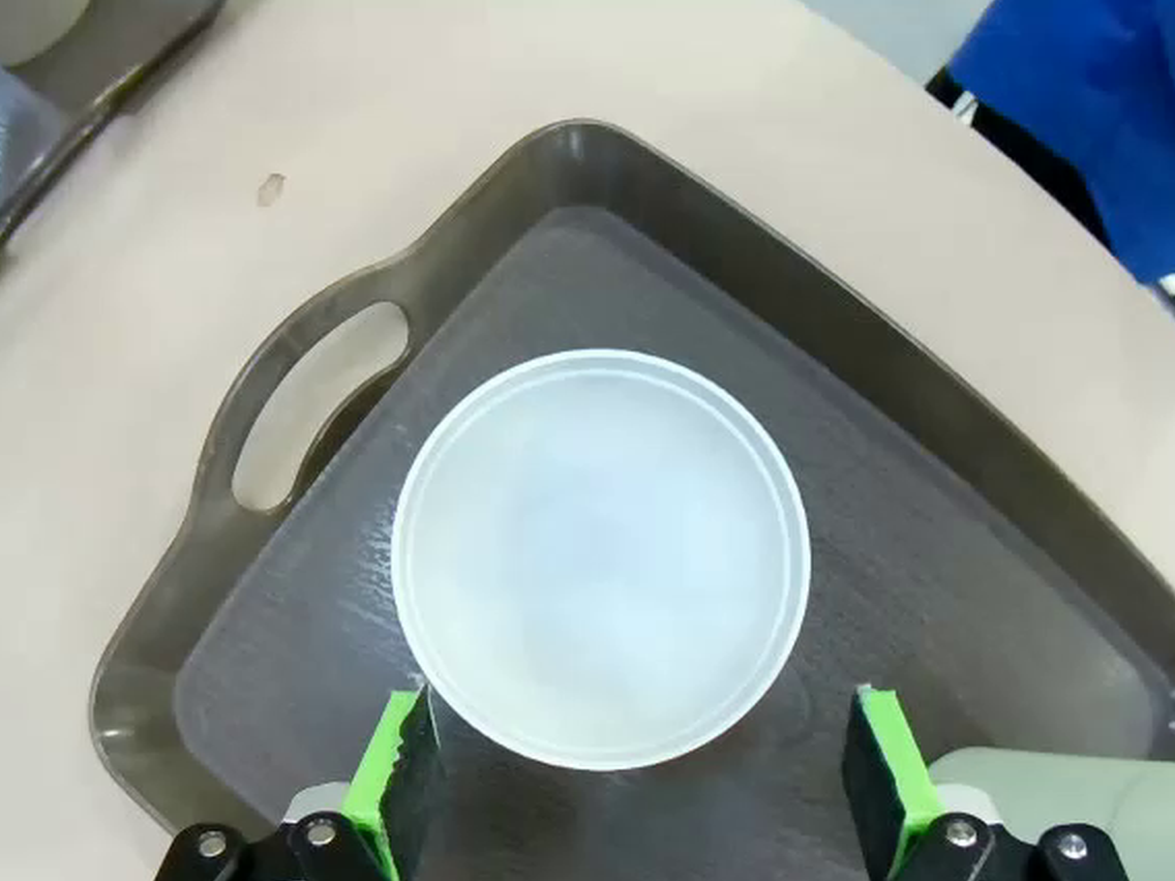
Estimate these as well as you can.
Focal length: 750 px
The image puts the mat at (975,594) at a depth of 0.270m.
The width across the white bowl works out to 0.114m.
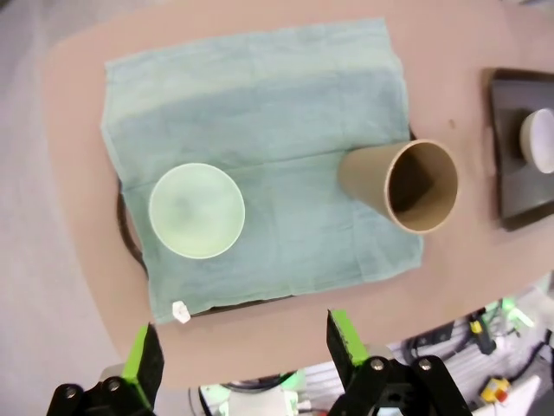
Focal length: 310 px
The image puts the tall brown cup at a depth of 0.364m.
The width across the pale green bowl works out to 0.123m.
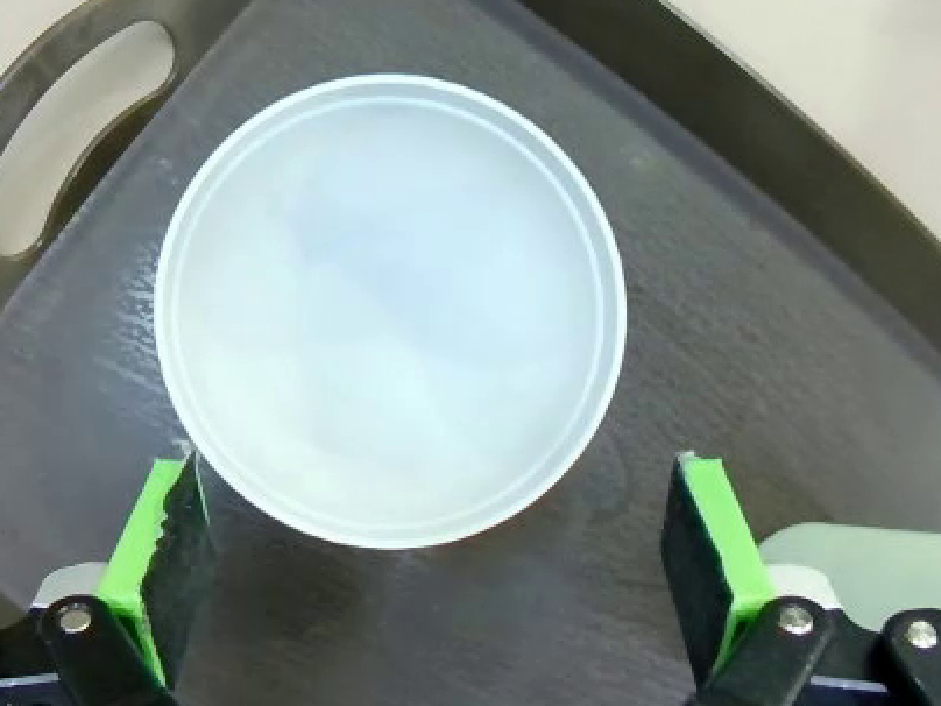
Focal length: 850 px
The image puts the white bowl at a depth of 0.242m.
